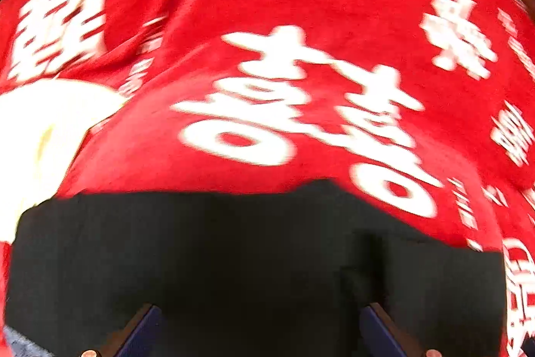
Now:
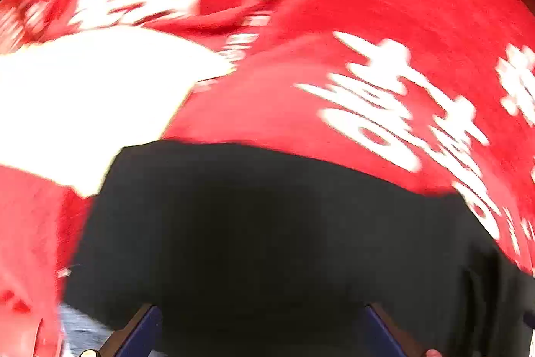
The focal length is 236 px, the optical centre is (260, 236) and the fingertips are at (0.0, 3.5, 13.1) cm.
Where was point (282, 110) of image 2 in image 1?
[147, 140]
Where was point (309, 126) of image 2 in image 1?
[162, 151]
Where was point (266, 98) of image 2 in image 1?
[139, 130]
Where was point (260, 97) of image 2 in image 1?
[134, 131]
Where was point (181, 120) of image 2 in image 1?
[72, 170]
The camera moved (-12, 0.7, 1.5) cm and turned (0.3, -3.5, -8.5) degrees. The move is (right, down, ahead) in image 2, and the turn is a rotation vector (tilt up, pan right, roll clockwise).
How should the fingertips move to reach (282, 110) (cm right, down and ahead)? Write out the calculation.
Same point in image 1: (147, 140)
Lens distortion: too large to triangulate
Estimated depth ~ 21.9 cm
Right of the camera ~ 2.2 cm
Down from the camera ~ -13.1 cm
Offset = (right, down, depth) - fingertips = (2.2, -13.1, 21.9) - (0.0, 3.5, 13.1) = (2.2, -16.6, 8.8) cm
Between the fingers? no
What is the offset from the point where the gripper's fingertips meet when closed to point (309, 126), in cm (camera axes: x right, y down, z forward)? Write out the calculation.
Same point in image 1: (162, 151)
Lens distortion: too large to triangulate
Estimated depth ~ 21.1 cm
Right of the camera ~ 4.8 cm
Down from the camera ~ -10.8 cm
Offset = (right, down, depth) - fingertips = (4.8, -10.8, 21.1) - (0.0, 3.5, 13.1) = (4.8, -14.3, 8.0) cm
Between the fingers? no
